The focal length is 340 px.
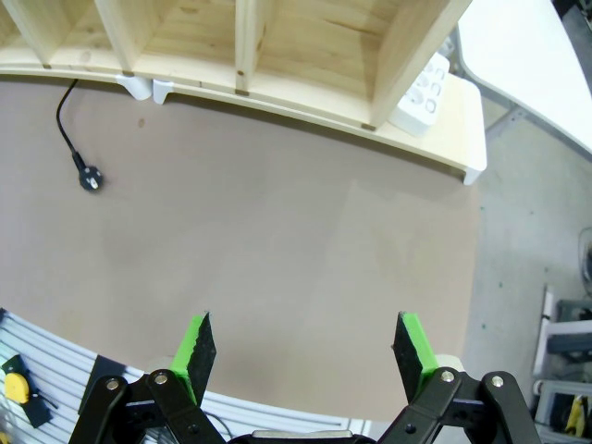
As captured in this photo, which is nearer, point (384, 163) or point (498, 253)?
point (384, 163)

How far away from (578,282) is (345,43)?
84.87 inches

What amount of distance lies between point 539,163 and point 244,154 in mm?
2102

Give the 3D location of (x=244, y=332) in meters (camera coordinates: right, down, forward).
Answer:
(-0.070, 0.138, 0.435)

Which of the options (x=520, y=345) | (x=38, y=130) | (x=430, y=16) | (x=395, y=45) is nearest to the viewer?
(x=430, y=16)

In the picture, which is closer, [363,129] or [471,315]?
[363,129]

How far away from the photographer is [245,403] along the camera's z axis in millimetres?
536

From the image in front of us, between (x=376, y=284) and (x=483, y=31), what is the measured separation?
2.518 feet

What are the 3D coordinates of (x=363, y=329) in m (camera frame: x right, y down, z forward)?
(0.094, 0.143, 0.458)

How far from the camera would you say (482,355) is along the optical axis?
139.8 centimetres

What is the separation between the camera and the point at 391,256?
0.492 m

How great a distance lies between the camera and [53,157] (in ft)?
1.468

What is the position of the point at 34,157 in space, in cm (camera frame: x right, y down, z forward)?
(-44.8, -12.3, 44.2)

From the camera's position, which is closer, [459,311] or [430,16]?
[430,16]

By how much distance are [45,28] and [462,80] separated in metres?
0.762

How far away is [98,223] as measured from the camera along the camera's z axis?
43.7 centimetres

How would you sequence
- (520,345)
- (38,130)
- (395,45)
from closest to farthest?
(395,45)
(38,130)
(520,345)

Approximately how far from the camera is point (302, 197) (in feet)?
1.619

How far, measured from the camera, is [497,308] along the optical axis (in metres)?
1.467

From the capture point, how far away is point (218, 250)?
456mm

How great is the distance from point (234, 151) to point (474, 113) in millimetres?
431

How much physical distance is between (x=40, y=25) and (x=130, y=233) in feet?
1.294

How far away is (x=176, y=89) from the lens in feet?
1.499
